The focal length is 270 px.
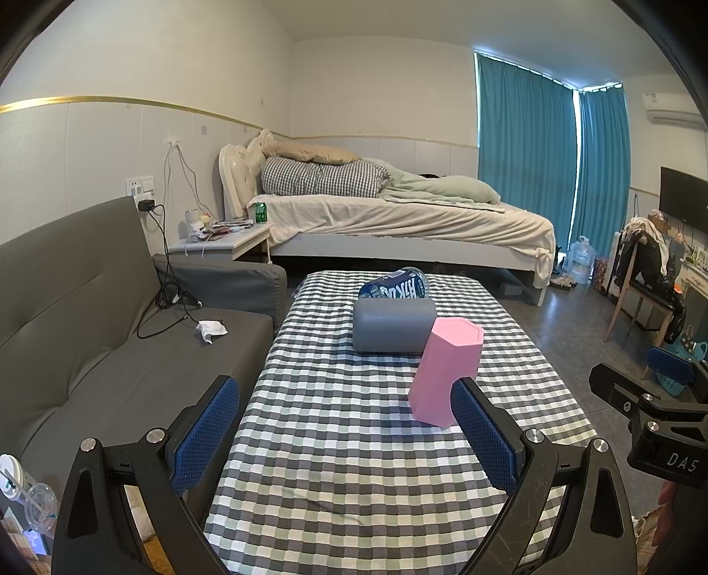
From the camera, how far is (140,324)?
75.2cm

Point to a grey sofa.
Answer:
[89, 335]

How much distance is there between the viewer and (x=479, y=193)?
1816 millimetres

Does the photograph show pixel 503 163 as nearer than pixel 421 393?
No

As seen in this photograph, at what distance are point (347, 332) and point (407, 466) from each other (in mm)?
225

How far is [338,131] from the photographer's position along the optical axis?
2.545 metres

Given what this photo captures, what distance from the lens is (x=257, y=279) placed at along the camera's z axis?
33.25 inches

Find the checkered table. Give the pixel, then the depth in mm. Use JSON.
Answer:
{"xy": [354, 442], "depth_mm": 227}

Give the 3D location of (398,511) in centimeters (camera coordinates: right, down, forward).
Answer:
(4.2, 16.0, 16.1)

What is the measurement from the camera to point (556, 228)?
266.3cm

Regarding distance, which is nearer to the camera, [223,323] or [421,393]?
[421,393]

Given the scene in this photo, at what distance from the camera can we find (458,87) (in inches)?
85.20

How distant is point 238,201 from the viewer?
1.504 m

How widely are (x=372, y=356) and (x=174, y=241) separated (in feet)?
4.042

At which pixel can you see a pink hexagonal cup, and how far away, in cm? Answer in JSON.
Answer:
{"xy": [444, 371], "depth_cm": 21.9}

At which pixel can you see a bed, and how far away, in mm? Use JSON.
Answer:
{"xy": [398, 220], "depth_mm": 1471}

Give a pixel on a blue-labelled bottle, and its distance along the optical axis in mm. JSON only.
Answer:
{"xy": [393, 288], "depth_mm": 394}

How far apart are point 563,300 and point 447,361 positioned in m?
2.213

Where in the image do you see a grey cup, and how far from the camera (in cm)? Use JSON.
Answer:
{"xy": [393, 325], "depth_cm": 32.1}

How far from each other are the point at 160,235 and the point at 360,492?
50.50 inches

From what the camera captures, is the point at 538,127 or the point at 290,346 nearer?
the point at 290,346

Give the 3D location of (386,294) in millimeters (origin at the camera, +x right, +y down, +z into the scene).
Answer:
(60, -12, 383)

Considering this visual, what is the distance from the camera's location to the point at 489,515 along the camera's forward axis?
0.144 m
